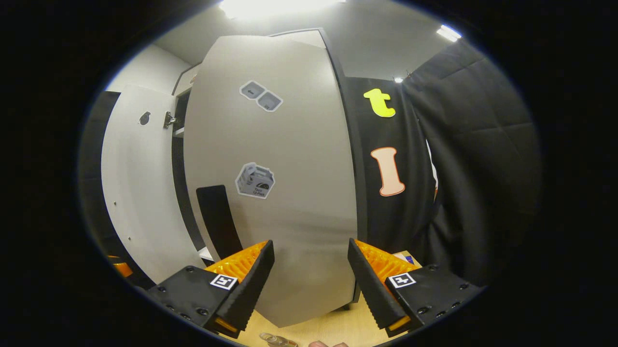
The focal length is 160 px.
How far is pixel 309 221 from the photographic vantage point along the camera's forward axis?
0.260 m

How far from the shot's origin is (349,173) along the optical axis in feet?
0.850

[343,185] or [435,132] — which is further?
[435,132]

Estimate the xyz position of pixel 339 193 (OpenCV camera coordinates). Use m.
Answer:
(0.050, 0.033, 0.261)

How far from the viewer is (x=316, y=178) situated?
0.837ft

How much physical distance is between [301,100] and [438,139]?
82.4 cm

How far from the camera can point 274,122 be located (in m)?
0.240

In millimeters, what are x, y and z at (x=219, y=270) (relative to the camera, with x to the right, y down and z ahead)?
(-64, 75, 76)

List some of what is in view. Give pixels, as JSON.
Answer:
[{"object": "dark upright handle", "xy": [217, 217]}, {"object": "bench", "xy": [333, 327]}]

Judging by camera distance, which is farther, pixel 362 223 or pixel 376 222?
pixel 376 222

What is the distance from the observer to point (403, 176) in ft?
2.530

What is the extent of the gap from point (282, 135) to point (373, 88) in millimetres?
976

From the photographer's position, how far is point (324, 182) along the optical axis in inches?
10.12

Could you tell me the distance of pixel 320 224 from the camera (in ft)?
0.863

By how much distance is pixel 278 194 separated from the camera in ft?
0.816

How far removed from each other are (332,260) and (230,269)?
0.828ft

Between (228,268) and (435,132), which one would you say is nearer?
(228,268)
